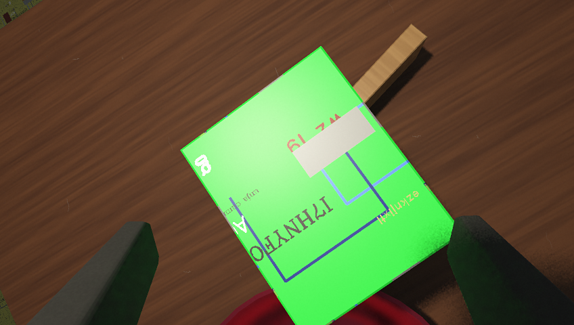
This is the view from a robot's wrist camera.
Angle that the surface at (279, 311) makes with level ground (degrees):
42
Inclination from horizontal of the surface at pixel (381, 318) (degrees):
42
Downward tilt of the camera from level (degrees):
81
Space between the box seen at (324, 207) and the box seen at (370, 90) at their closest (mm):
15
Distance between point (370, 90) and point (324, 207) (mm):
171
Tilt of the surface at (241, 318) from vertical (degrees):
24
